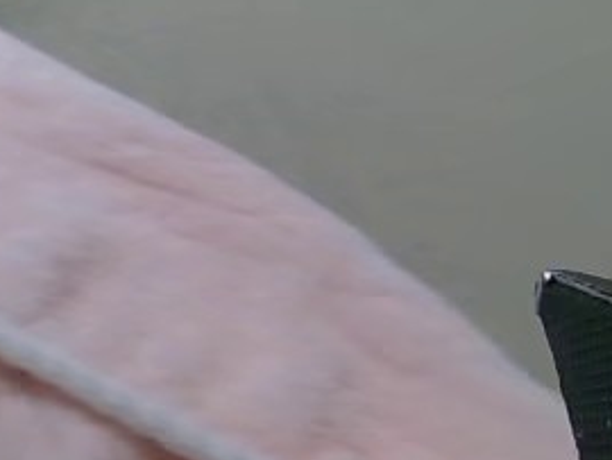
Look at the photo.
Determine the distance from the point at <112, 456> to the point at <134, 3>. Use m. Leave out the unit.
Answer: 0.241
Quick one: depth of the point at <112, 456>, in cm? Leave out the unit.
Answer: 20.8
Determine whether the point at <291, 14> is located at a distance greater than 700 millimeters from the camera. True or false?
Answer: false
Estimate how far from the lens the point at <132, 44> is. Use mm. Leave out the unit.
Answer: 364
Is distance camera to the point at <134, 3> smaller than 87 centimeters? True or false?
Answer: true
